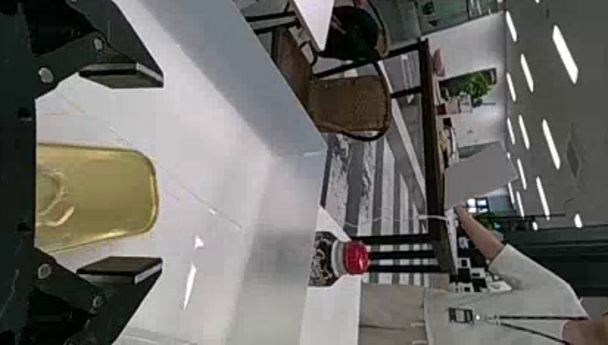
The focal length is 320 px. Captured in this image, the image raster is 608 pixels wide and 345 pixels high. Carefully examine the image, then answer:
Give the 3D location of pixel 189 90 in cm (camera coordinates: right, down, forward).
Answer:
(-12.2, -8.7, 33.7)

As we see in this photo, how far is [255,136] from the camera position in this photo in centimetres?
43.2

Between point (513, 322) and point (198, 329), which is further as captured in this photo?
point (513, 322)

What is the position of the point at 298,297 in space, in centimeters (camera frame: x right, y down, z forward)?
(-0.6, 12.7, 32.5)

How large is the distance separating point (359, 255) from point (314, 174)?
0.12 metres

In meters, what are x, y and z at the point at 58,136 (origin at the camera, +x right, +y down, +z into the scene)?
(-0.172, -0.025, 0.221)

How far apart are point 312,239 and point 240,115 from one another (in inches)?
7.12

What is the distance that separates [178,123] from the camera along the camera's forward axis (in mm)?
319

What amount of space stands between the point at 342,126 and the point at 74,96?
1.34 meters

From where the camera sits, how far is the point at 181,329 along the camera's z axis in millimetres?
287

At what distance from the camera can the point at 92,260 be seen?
0.755ft

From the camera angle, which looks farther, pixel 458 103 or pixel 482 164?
pixel 458 103

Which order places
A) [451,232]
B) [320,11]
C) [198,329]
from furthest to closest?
[451,232]
[320,11]
[198,329]

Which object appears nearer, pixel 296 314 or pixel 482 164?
pixel 296 314

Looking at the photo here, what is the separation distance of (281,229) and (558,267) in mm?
1767

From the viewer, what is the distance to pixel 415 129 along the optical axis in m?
6.38

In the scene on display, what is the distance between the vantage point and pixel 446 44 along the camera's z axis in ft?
25.51

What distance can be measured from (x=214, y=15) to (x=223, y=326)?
0.31 m

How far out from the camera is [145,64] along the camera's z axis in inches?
5.45

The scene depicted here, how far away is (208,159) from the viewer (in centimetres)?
35.0

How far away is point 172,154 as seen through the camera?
0.31 m

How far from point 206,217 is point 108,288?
21.2 cm

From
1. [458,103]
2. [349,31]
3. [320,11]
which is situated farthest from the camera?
[458,103]
